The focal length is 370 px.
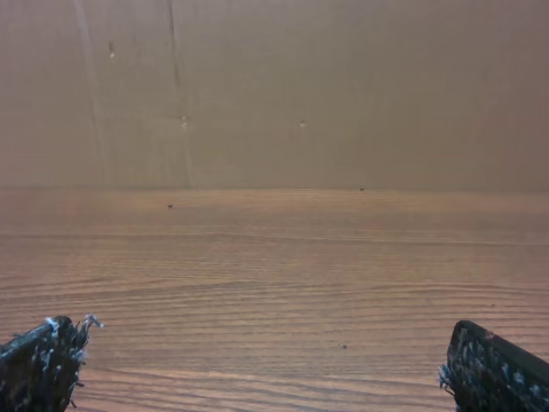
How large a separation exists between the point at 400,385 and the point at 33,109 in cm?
65.4

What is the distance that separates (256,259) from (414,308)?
18.2 centimetres

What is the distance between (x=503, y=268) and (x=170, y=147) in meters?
0.505

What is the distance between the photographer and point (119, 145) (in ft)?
2.034

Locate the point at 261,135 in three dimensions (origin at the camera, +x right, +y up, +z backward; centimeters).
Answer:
(-2.1, 11.4, -60.3)

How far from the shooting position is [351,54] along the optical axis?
0.546m

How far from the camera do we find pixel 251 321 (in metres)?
0.355

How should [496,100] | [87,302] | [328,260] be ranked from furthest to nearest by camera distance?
[496,100], [328,260], [87,302]

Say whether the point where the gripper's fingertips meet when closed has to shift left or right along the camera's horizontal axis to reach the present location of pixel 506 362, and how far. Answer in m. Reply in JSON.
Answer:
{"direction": "right", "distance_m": 0.047}

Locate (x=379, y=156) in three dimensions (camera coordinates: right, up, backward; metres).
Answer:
(0.171, 0.081, -0.609)

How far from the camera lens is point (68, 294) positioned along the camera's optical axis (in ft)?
1.286

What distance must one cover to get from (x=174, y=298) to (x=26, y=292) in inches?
6.43

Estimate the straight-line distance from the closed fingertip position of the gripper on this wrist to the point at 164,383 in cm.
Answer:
24.1

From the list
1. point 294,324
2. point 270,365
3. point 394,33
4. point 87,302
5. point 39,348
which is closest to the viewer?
point 39,348

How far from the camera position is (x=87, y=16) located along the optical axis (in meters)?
0.537

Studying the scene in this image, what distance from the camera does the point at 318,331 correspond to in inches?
13.47

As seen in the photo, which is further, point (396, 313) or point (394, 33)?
point (394, 33)

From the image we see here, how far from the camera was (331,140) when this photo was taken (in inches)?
23.66

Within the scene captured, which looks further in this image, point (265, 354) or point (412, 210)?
point (412, 210)

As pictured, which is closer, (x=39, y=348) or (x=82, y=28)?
(x=39, y=348)

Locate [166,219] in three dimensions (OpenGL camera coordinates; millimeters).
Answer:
(-158, -19, -541)

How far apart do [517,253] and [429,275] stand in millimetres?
128

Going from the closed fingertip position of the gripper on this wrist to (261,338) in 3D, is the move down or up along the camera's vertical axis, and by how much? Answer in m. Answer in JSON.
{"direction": "down", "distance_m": 0.085}

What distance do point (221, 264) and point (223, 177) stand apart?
0.232 meters

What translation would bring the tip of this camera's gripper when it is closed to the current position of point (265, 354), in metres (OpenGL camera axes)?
(-0.006, -0.093, -0.223)

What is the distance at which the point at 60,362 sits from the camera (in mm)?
87

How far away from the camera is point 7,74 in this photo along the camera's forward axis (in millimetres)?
577
